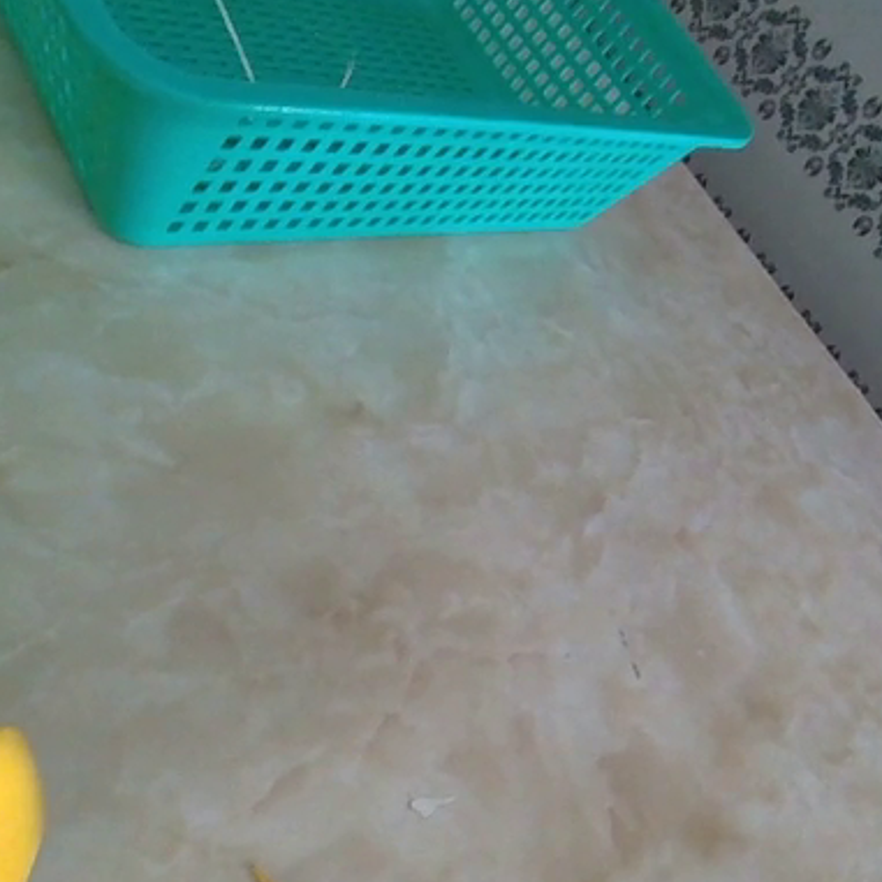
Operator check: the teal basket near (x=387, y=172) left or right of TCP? Left
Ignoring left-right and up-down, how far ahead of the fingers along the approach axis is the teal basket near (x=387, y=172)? 309mm
